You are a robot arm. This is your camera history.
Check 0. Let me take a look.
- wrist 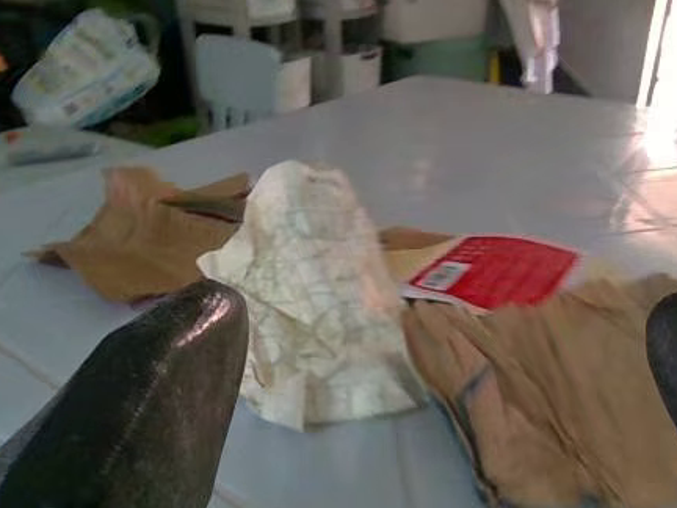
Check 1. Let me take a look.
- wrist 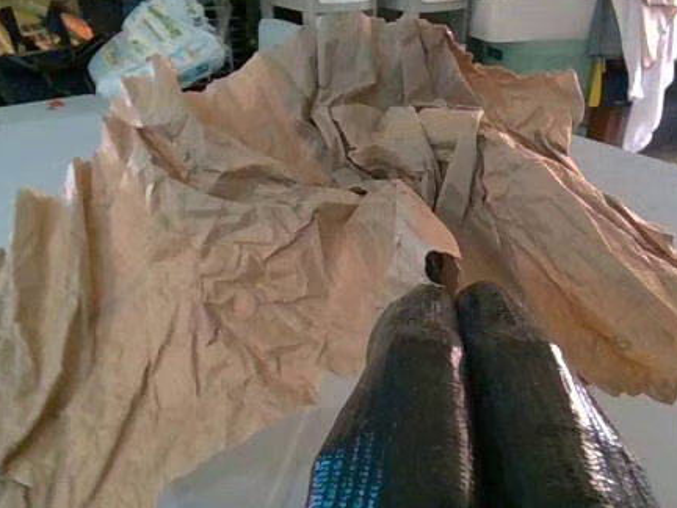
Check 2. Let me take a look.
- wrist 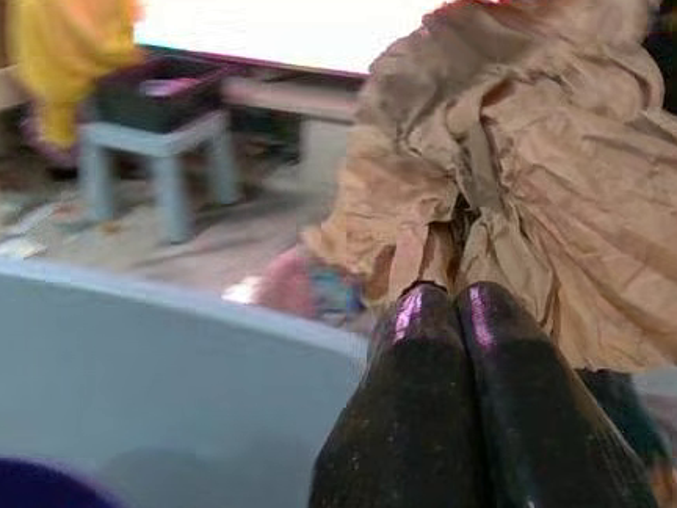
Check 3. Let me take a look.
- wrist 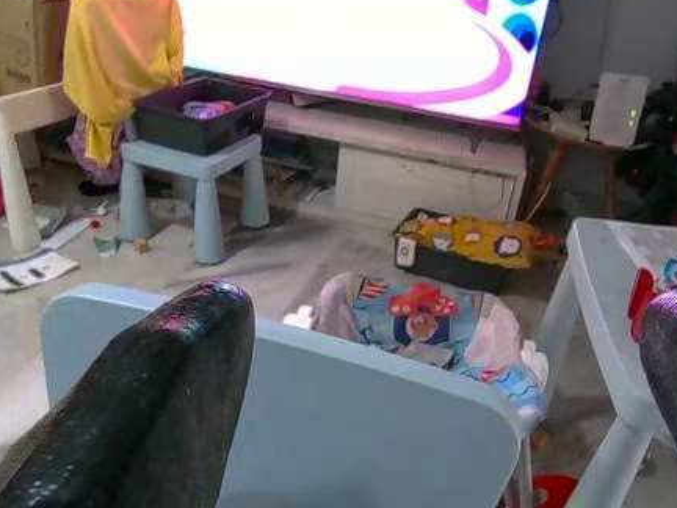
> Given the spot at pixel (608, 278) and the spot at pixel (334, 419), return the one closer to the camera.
The spot at pixel (334, 419)
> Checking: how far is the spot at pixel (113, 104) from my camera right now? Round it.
1.63 m
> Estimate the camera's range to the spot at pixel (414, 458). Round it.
0.45 m
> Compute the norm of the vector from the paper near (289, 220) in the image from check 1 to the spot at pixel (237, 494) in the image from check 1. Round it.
0.12 m
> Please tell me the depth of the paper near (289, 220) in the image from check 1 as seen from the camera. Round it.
0.14 m
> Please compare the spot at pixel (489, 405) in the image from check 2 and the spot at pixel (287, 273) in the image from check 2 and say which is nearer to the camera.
The spot at pixel (489, 405) in the image from check 2
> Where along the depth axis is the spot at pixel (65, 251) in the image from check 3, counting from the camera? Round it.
1.72 m
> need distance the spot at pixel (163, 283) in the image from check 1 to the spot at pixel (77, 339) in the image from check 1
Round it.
0.02 m
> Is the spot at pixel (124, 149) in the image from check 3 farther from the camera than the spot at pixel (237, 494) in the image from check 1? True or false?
True
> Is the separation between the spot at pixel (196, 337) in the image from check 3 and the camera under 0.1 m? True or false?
True
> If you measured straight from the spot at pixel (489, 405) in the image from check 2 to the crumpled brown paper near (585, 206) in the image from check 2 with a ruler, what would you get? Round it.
0.07 m
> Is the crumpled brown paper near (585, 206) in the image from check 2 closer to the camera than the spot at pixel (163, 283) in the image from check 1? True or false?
True
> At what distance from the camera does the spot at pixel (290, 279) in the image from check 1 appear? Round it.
0.14 m
